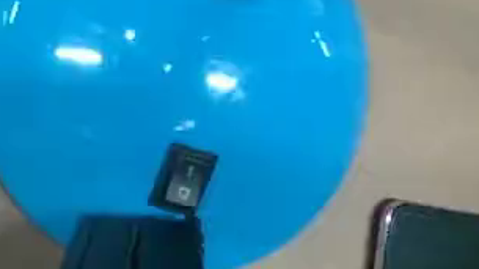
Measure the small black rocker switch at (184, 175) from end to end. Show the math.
Physical span ≈ 1.8 cm
Endpoints: (172, 209), (194, 149)
Apparent span = √((194 - 172)² + (209 - 149)²) = 64 px
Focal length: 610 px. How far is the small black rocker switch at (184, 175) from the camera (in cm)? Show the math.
Depth = focal length · physical span / apparent span = 610 · 1.8 / 64 = 17.2 cm
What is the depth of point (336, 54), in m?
0.219
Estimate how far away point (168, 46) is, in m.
0.203
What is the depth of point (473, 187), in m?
0.242
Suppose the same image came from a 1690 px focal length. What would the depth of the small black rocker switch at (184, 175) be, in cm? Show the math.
Depth = focal length · physical span / apparent span = 1690 · 1.8 / 64 = 47.5 cm
